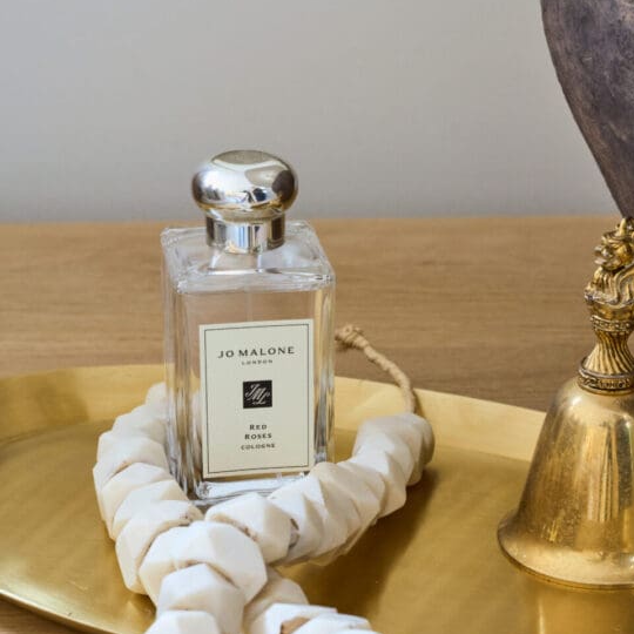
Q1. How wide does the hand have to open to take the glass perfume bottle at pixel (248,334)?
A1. I'd say 0.060 m.

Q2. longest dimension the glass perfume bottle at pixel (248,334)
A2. Best guess, 0.125 m.

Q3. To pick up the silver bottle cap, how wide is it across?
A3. 0.035 m, roughly.

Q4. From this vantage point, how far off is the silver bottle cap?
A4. Estimated at 0.816 m.

